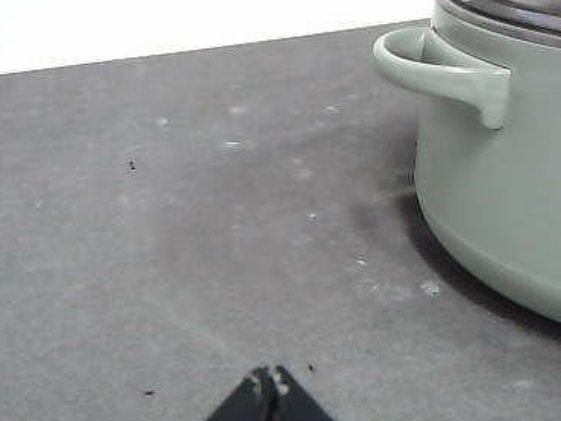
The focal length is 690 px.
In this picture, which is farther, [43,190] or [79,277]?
[43,190]

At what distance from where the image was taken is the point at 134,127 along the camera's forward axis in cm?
57.7

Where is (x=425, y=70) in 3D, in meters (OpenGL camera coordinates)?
(0.058, 0.056, -0.282)

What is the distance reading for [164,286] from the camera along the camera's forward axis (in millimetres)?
371

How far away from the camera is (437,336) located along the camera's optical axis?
0.32 metres

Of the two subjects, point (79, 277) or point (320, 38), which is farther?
point (320, 38)

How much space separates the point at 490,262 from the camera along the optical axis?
0.32 metres

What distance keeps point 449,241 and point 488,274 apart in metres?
0.03

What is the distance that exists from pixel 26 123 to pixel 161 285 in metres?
0.30

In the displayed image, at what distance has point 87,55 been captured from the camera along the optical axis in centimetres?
75.2

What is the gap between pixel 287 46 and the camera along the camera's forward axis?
76.1cm

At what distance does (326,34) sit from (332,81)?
0.515 feet

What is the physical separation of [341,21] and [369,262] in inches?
19.91

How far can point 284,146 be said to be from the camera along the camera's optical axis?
528mm

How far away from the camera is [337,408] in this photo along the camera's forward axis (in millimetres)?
287

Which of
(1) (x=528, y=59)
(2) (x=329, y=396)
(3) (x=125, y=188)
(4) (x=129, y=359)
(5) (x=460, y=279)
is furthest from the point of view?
(3) (x=125, y=188)

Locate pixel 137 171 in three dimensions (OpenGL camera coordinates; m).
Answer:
(-0.104, 0.028, -0.501)

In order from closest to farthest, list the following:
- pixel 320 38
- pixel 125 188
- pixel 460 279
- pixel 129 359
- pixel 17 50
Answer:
1. pixel 129 359
2. pixel 460 279
3. pixel 125 188
4. pixel 17 50
5. pixel 320 38

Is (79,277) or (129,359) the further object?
(79,277)

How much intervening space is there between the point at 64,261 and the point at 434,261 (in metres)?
0.21

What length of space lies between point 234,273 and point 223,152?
16.7 cm

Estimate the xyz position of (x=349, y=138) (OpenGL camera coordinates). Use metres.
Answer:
(0.053, 0.055, -0.533)

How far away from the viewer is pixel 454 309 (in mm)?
341
